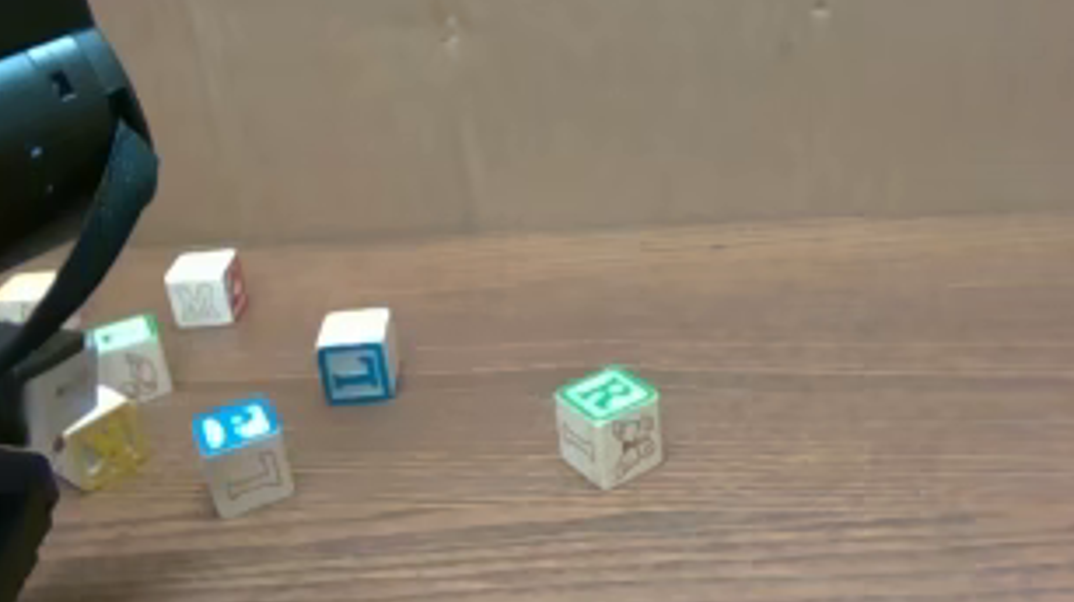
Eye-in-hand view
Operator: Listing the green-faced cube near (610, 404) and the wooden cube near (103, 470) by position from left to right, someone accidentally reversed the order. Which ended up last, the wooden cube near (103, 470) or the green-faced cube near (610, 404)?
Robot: the wooden cube
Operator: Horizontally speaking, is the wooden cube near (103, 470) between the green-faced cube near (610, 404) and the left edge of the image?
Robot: yes
